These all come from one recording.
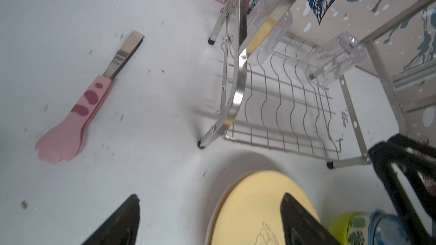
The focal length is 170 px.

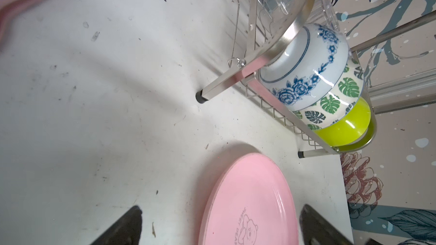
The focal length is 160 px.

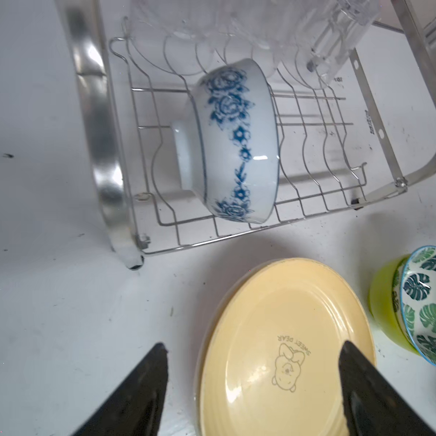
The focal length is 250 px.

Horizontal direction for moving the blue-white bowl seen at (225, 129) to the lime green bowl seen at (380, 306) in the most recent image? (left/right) right
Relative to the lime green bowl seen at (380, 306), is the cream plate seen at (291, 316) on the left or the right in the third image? left
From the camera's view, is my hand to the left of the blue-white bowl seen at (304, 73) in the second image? yes
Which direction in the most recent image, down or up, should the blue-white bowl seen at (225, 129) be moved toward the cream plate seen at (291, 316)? down
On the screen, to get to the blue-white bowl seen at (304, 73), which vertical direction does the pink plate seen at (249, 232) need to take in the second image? up
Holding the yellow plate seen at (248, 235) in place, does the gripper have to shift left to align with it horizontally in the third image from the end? no
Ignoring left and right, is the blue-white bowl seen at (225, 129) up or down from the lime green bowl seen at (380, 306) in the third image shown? up
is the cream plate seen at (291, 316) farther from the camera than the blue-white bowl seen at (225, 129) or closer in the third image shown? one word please farther
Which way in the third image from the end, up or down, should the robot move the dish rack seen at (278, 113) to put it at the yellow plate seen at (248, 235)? down
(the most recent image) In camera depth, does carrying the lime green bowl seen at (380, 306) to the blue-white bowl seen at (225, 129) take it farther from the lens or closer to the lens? closer
